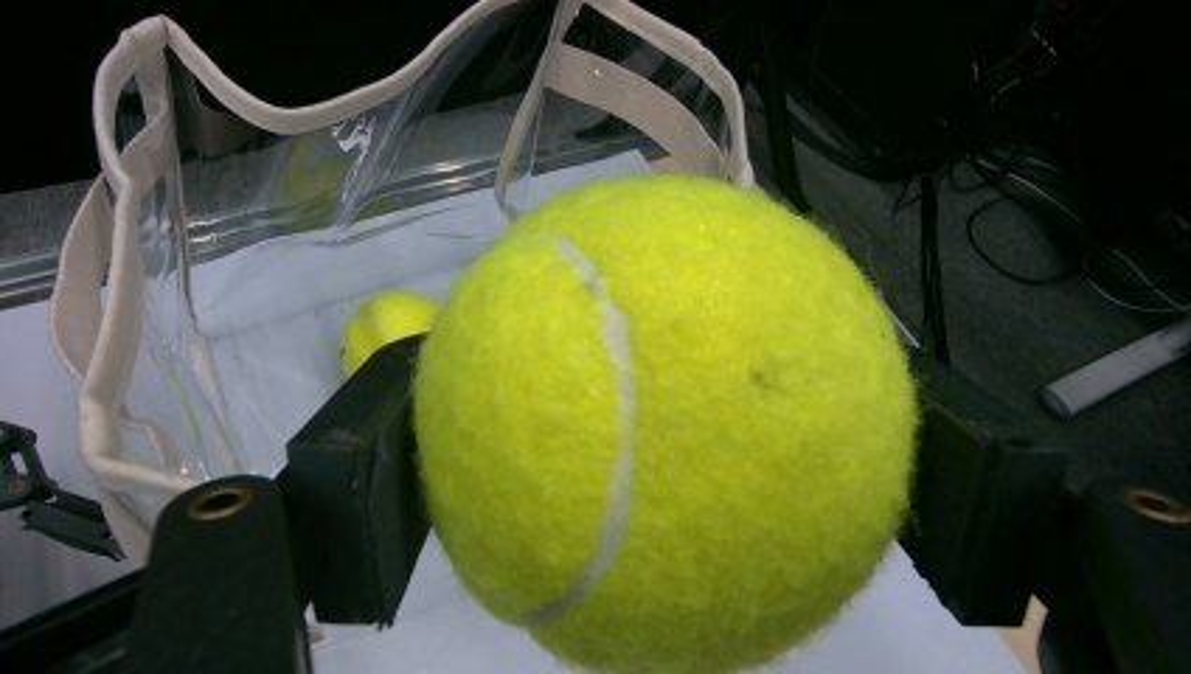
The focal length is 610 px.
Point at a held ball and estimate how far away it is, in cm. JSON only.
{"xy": [380, 327], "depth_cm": 32.7}
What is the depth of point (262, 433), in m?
0.352
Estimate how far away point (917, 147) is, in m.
1.505
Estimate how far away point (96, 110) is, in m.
0.189
